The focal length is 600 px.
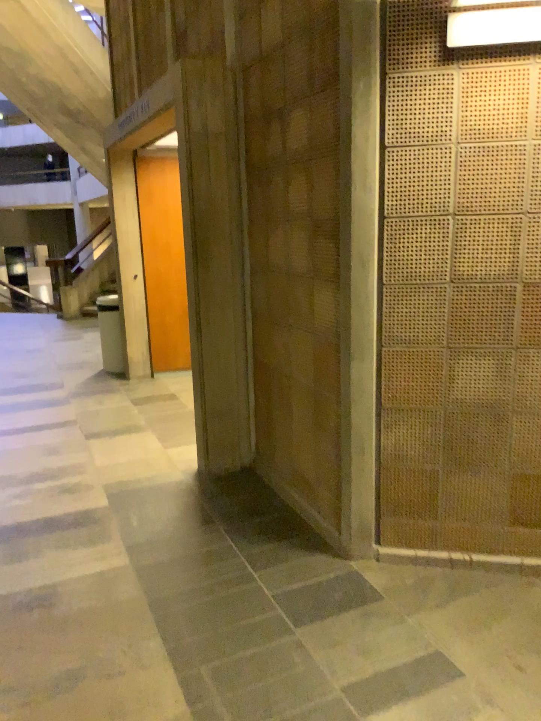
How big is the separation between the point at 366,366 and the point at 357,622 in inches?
37.9

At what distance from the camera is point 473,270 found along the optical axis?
88.6 inches

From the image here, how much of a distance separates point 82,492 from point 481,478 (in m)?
2.17

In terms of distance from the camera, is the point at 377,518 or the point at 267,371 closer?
the point at 377,518

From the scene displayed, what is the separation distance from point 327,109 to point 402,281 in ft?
2.46

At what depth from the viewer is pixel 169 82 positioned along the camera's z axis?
3.38 metres

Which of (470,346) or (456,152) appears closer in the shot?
(456,152)

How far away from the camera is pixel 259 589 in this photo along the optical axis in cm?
246

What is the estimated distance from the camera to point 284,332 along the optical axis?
3.02 m

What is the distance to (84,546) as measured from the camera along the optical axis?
2830 millimetres

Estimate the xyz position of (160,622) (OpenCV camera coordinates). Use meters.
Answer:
(-0.41, 1.02, 2.27)

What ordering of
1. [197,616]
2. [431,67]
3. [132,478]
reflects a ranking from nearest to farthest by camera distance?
1. [431,67]
2. [197,616]
3. [132,478]

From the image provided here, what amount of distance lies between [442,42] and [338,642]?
7.01ft

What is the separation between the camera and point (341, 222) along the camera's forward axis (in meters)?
2.37

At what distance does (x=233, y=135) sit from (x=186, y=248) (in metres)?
0.67

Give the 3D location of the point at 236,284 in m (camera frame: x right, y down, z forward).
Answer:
(-0.19, -0.39, 3.43)

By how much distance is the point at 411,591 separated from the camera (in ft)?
7.87

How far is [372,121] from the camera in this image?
86.1 inches

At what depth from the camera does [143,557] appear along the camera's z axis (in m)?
2.72

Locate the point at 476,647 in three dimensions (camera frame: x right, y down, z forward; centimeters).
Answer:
(72, 102, 208)

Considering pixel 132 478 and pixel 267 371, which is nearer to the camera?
pixel 267 371

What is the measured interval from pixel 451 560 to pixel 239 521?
104 centimetres

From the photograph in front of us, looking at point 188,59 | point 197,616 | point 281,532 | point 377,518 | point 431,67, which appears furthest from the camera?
point 188,59
